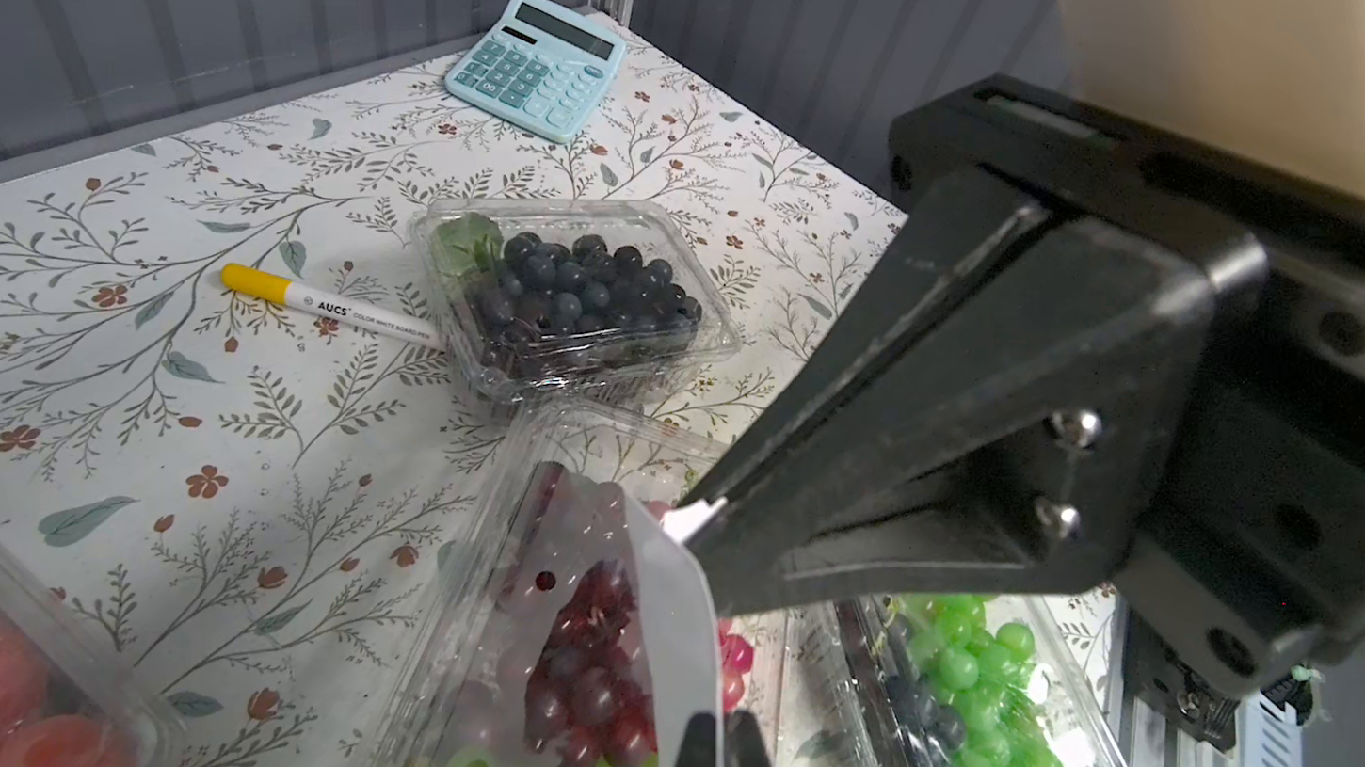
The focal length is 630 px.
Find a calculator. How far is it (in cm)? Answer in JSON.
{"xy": [538, 69], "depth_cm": 59.1}
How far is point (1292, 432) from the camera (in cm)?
8.1
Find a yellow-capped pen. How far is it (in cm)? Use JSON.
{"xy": [249, 280], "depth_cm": 37.3}
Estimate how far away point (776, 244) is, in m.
0.58
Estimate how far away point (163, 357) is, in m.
0.34
